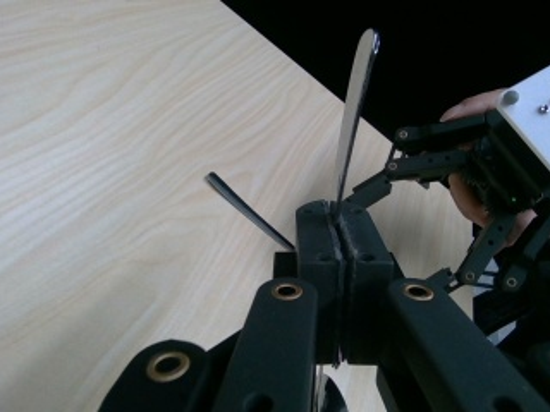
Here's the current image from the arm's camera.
Which of these two is further from the camera: point (545, 86), point (215, 64)? Answer in a sentence. The more distant is point (215, 64).
how far away is point (7, 292) from the camera in this shot
Use millimetres. Tell me briefly. 171 millimetres or so.
does the camera sit more than 100 millimetres from point (169, 184) yes
